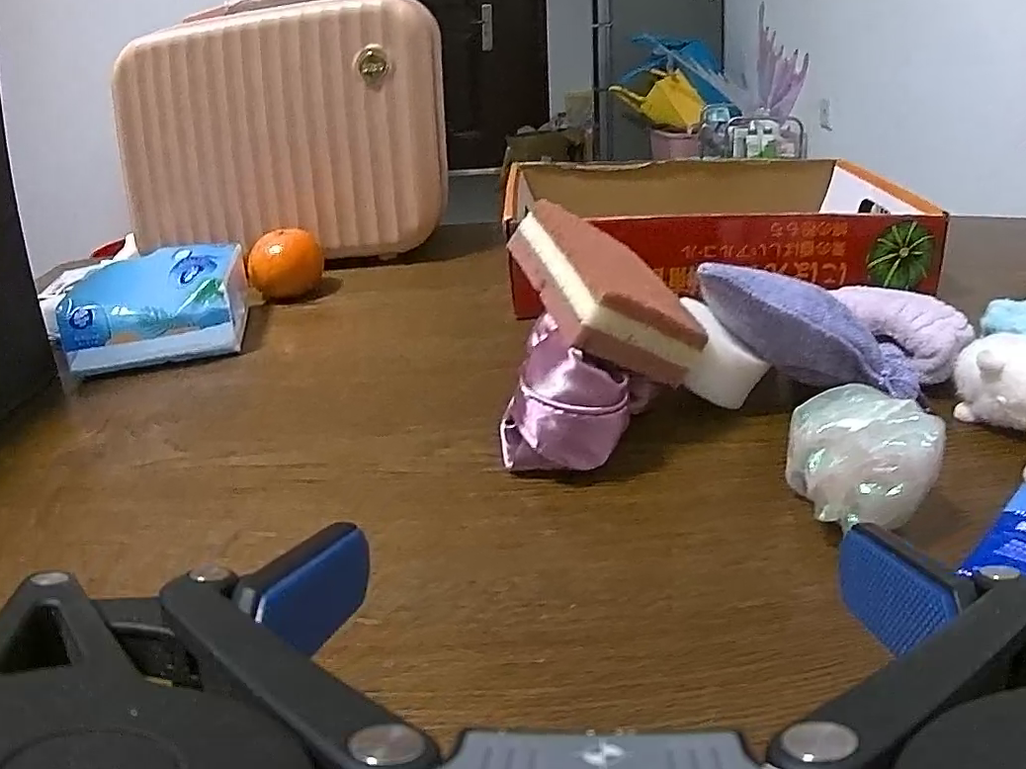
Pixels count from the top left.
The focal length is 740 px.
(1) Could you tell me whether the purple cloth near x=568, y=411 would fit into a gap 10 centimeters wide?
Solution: yes
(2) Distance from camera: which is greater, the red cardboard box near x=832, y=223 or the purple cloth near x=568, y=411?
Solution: red cardboard box
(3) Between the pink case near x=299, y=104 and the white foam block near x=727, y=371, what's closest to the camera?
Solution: white foam block
